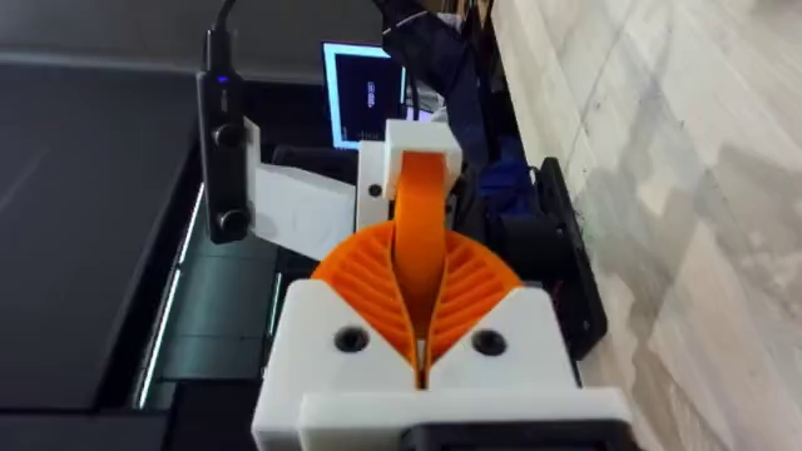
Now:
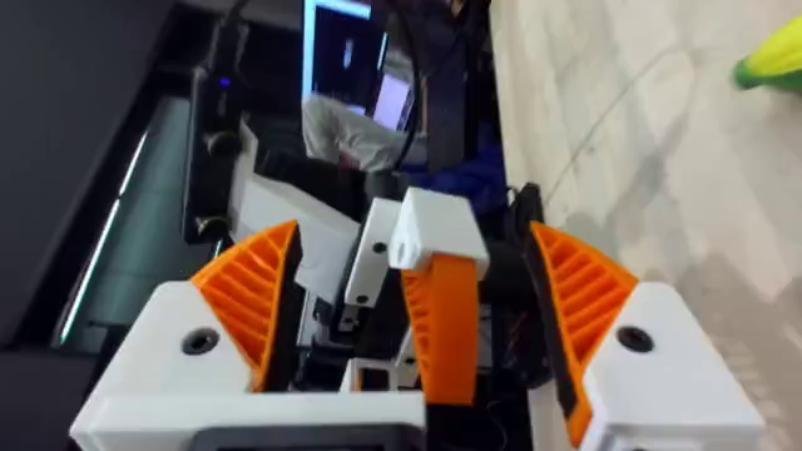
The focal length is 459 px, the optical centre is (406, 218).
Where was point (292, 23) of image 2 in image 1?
[316, 77]
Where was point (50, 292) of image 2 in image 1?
[123, 357]
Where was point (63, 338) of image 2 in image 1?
[138, 402]
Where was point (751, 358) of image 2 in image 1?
[777, 250]
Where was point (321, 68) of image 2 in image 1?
[347, 110]
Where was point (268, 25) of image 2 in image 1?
[294, 83]
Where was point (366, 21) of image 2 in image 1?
[384, 61]
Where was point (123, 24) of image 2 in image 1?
[168, 103]
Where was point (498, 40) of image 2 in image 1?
[502, 39]
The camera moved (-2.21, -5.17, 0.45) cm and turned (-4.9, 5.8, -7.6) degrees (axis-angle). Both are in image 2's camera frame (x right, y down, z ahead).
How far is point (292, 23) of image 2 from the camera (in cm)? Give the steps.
Match in image 1: (316, 77)
Lens distortion: small
Corrected for the turn = (316, 77) rotated by (4.9, -5.8, 7.6) degrees = (286, 14)
Shift in y = 14 − 23 = -9 px, too small to triangulate
Estimated depth ≈ 334.4 cm
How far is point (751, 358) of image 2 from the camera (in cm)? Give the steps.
Match in image 1: (777, 250)
Lens distortion: small
Corrected for the turn = (777, 250) rotated by (4.9, -5.8, 7.6) degrees = (700, 252)
Shift in y = 252 − 358 = -106 px
Pixels from centre = 252 − 218 = 34 px
Depth = (focal length × move down − pixels from centre × move ahead) / shift = (459 × (-5.17) − 34 × 0.45) / (-106) = (-2373.03 − 15.3) / (-106) = -2388.33 / (-106) = 22.5 cm
